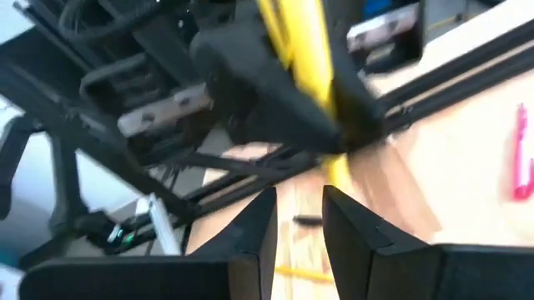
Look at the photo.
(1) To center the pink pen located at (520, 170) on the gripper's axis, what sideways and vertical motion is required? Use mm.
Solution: right 244 mm; down 60 mm
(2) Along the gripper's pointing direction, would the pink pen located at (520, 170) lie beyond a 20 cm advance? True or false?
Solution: false
